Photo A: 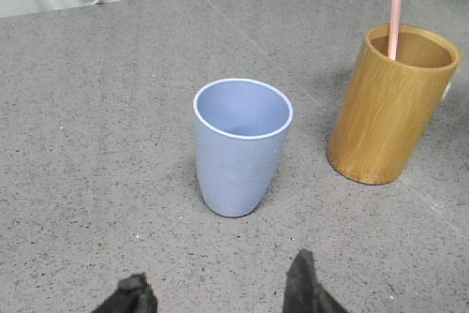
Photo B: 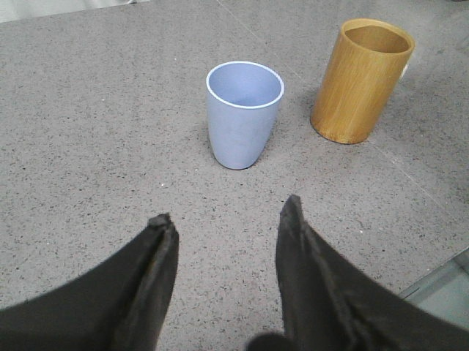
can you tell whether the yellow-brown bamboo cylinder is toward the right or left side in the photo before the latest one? right
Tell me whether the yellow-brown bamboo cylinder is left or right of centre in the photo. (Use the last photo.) right
